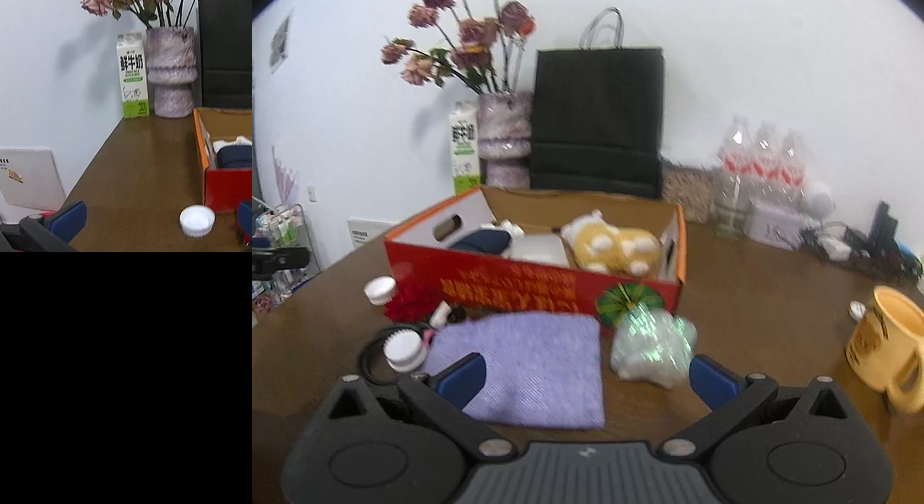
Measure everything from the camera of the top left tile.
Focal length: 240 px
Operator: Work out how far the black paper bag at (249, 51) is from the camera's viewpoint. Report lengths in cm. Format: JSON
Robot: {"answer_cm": 51.4}
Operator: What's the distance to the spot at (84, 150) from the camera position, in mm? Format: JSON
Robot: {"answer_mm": 884}
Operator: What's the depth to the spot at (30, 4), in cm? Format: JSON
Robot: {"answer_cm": 73.3}
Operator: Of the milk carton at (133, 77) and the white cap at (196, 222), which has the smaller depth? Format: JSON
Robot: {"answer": "white cap"}
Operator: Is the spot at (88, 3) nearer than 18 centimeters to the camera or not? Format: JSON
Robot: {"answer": false}
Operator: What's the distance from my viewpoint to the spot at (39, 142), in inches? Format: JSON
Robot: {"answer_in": 36.6}
